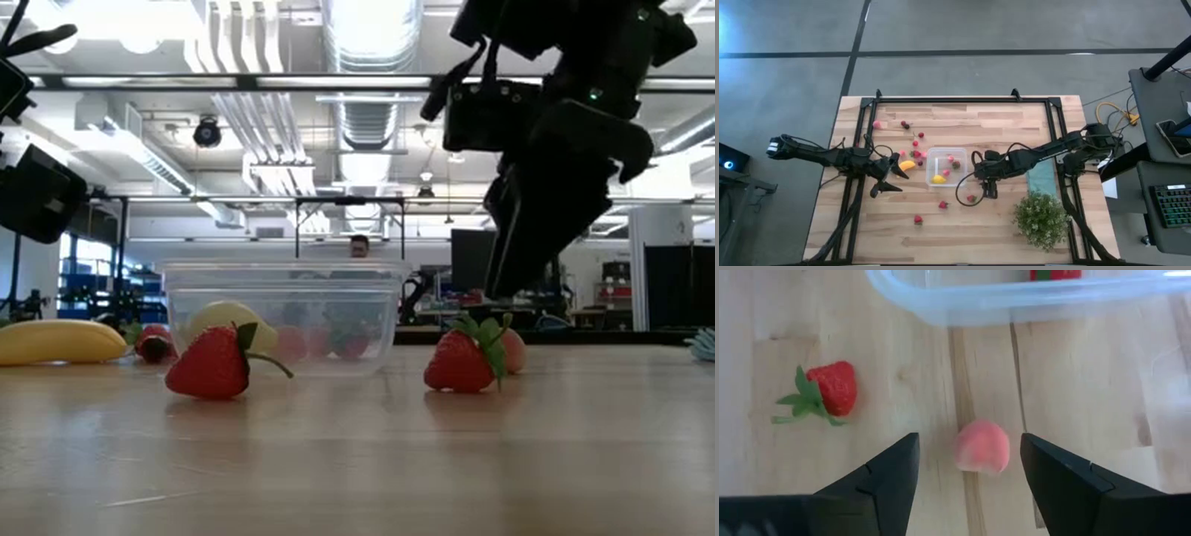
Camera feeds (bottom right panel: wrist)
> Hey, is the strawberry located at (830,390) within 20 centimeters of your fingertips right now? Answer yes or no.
Yes.
